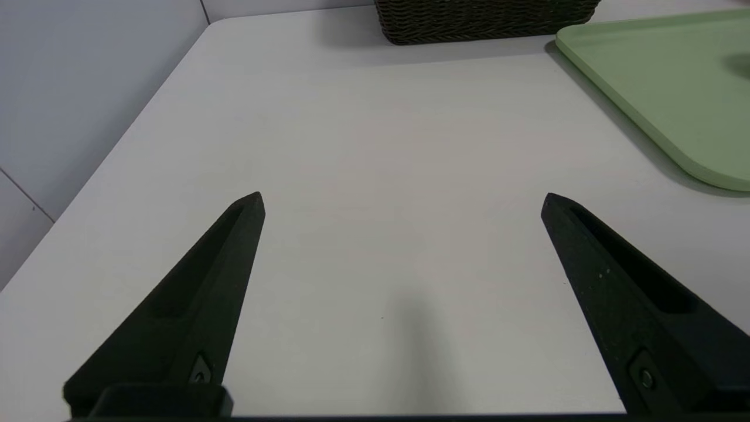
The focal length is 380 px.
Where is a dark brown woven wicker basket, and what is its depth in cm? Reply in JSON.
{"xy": [418, 21], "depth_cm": 41.4}
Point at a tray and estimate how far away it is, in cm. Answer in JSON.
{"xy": [665, 63], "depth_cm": 36.0}
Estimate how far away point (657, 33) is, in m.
0.406
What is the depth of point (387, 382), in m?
0.174
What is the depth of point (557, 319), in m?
0.189
